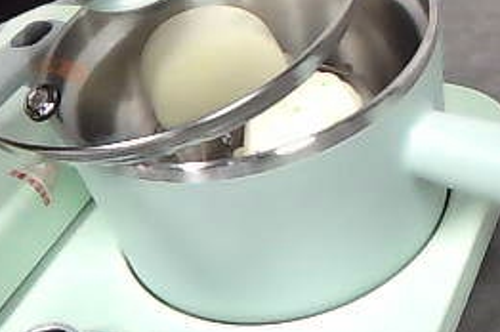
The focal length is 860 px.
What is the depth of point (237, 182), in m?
0.29
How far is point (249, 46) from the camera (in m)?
0.36
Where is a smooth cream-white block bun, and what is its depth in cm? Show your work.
Pixel: (210, 54)
Endpoints: (146, 88), (265, 28)
Span in the image = sqrt((265 - 146)^2 + (88 - 28)^2) = 133 px
Real span ≈ 5.8 cm
Distance from the camera = focal length * real span / span in the image = 860 * 5.8 / 133 = 37.5 cm
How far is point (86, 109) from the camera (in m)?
0.34
